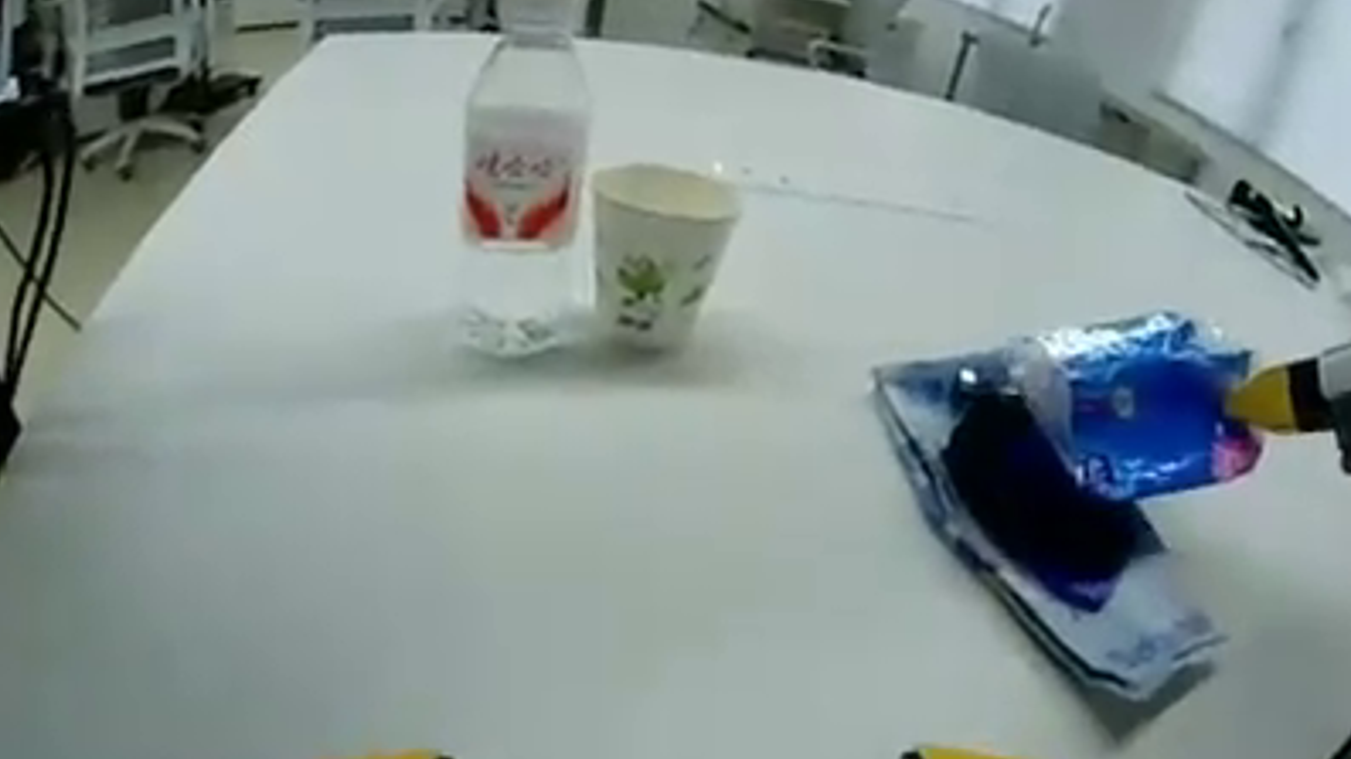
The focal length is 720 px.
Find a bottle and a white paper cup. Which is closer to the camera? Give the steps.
Bottle: pixel (529, 117), depth ≈ 27.0 cm
White paper cup: pixel (665, 219), depth ≈ 31.4 cm
Compare the depths: 27.0 < 31.4
Answer: bottle
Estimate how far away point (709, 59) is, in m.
0.97
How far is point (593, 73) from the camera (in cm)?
80.6
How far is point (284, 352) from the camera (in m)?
0.32
